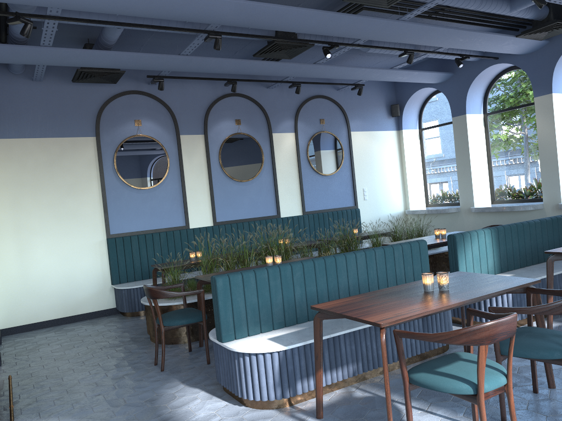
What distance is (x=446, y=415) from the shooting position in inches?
122

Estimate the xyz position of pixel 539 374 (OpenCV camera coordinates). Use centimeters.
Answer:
(191, 121, 360)

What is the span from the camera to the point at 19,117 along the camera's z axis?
678cm

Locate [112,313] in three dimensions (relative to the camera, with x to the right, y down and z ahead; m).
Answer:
(-2.53, 1.55, 7.29)

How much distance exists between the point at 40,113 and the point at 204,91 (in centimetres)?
254

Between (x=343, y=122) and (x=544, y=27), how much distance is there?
3887 millimetres

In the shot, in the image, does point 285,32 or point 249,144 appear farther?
point 249,144

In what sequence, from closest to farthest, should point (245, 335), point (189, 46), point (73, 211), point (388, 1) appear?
point (245, 335) < point (388, 1) < point (189, 46) < point (73, 211)

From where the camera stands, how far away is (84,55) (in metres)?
5.82

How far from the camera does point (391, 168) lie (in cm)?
1016

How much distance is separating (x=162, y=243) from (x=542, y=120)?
624 centimetres

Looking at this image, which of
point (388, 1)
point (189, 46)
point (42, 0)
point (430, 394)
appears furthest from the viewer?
point (189, 46)

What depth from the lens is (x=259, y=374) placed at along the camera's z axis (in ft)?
11.2

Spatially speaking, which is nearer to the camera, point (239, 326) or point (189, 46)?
point (239, 326)

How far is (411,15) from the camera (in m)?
5.74

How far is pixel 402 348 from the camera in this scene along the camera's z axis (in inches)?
103

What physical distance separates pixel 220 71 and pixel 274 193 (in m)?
2.57

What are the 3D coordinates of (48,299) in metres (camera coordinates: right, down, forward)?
(-3.29, 1.26, 6.89)

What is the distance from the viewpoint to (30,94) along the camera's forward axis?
6849 millimetres

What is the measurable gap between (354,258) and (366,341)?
76cm

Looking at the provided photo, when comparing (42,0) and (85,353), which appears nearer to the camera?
(42,0)

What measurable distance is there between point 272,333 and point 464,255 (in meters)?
2.31

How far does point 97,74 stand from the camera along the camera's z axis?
662 centimetres
